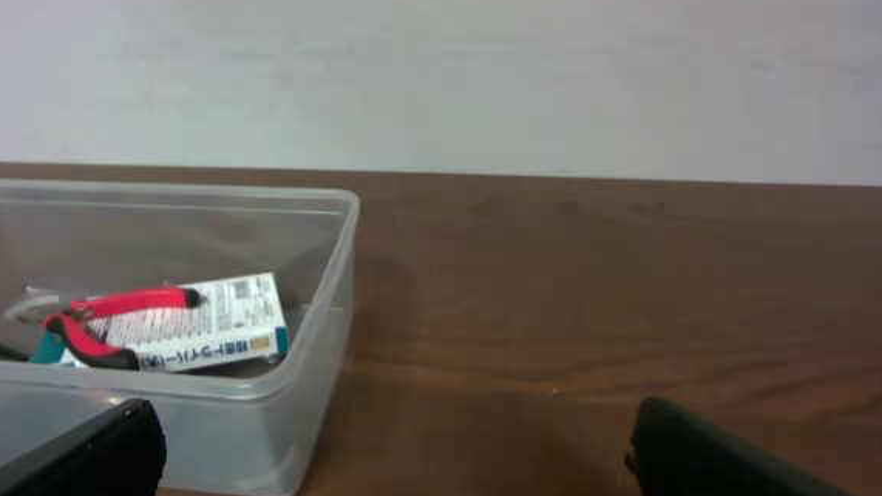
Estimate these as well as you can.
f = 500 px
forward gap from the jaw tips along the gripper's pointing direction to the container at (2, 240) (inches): 11.4
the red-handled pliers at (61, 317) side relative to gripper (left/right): left
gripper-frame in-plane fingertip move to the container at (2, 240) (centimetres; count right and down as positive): [-30.9, 8.2]
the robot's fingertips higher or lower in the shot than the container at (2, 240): lower
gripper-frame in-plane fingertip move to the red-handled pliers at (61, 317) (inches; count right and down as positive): [-8.0, 3.6]
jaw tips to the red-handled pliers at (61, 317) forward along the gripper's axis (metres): 0.191
